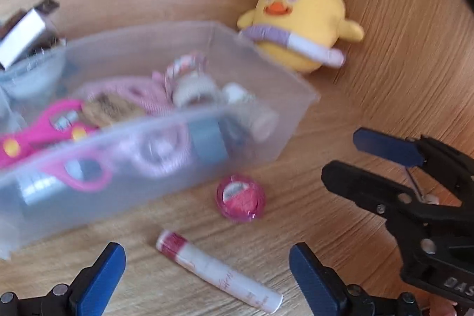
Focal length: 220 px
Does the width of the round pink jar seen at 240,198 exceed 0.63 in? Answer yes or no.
yes
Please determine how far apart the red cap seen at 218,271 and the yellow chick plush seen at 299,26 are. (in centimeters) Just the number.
29.7
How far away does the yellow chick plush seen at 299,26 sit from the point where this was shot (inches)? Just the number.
8.1
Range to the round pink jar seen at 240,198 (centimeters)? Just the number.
15.0
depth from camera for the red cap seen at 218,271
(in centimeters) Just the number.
11.7
